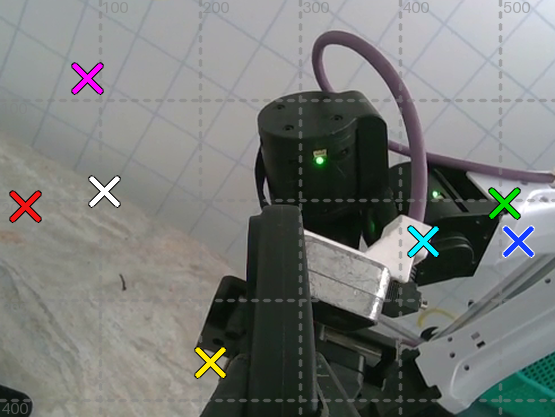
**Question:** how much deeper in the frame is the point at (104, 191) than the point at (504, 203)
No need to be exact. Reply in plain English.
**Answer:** The point at (104, 191) sits deeper in the scene than the point at (504, 203), by 0.34 m.

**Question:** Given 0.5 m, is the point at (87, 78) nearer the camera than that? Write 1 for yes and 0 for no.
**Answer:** 0

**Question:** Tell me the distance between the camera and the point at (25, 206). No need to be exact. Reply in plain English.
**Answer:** Seen from the camera, the point at (25, 206) lies at a depth of 0.52 m.

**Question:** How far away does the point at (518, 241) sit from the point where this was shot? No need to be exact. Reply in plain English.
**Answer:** The camera depth at the point at (518, 241) is 0.31 m.

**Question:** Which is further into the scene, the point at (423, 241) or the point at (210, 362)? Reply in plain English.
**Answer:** Measured from the camera, the farther of the point at (423, 241) and the point at (210, 362) is the point at (210, 362).

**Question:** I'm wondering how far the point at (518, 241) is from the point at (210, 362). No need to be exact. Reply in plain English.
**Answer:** The distance of the point at (210, 362) from the point at (518, 241) is about 0.35 m.

